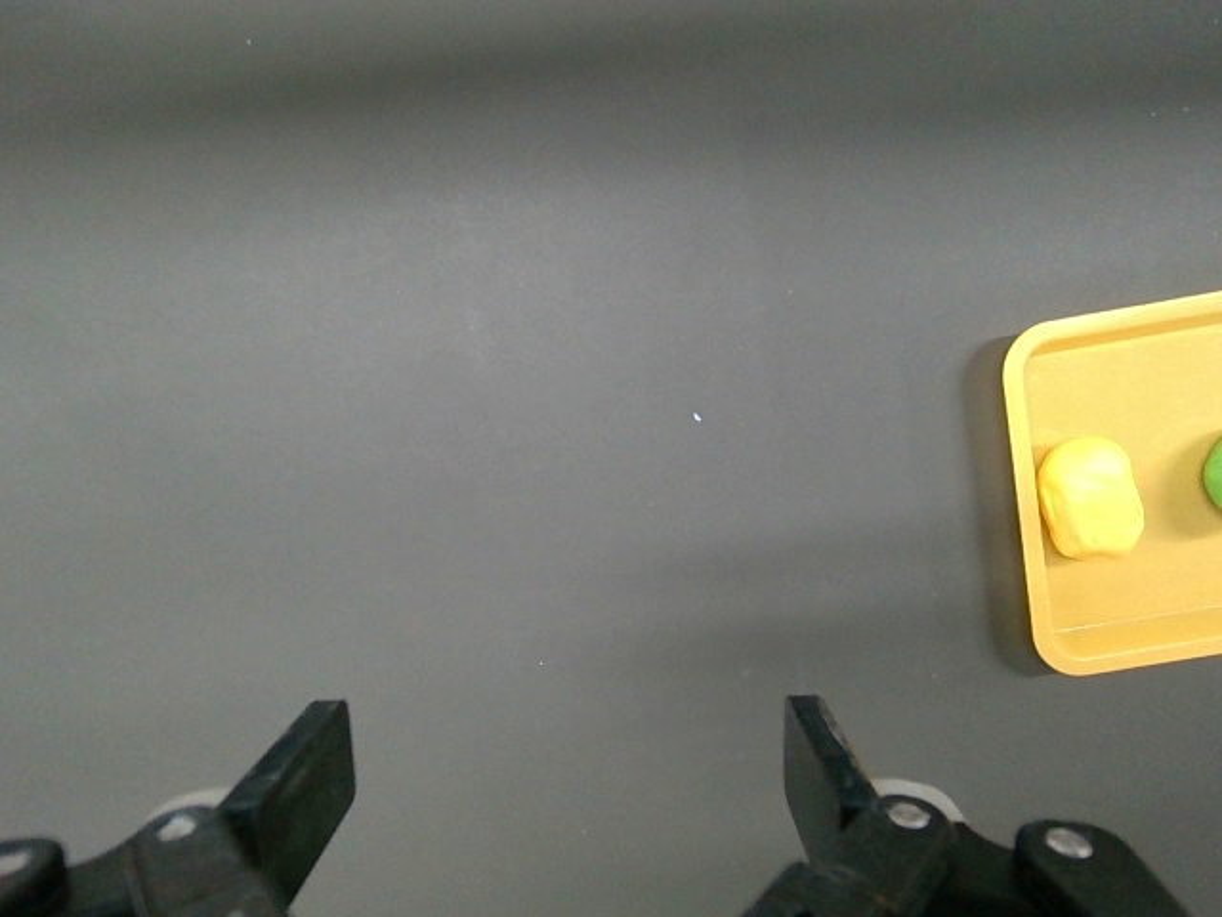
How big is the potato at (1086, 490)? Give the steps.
Physical size ~ 8.3 cm
Opposite edges: (1074, 440), (1102, 555)
Size in the image = sqrt((1102 - 1074)**2 + (555 - 440)**2) = 118 px
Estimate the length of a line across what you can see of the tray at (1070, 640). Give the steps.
Physical size ~ 26.3 cm
Opposite edges: (1111, 312), (1111, 671)
Size in the image = 671 - 312 = 359 px
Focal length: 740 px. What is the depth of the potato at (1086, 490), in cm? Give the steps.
Distance = focal length * physical size / size in the image = 740 * 8.3 / 118 = 52.1 cm
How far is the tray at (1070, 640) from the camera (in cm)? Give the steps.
Distance = focal length * physical size / size in the image = 740 * 26.3 / 359 = 54.2 cm
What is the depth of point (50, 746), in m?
0.587
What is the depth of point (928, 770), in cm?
58.1
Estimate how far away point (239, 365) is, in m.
0.556
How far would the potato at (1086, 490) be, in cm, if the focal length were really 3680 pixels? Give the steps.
Distance = focal length * physical size / size in the image = 3680 * 8.3 / 118 = 258.8 cm
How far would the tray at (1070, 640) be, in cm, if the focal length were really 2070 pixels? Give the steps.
Distance = focal length * physical size / size in the image = 2070 * 26.3 / 359 = 151.6 cm
